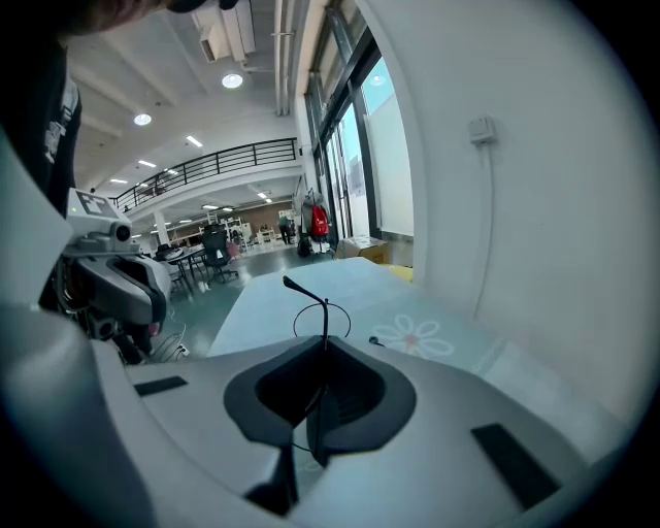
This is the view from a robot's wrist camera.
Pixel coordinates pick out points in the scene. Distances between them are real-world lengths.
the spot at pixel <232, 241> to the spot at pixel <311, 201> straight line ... 318.8 cm
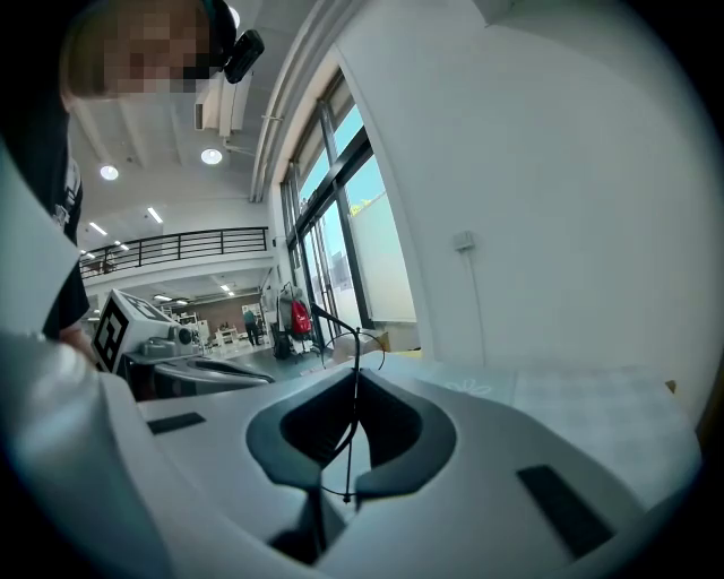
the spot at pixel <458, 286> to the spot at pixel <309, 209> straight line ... 259.9 cm
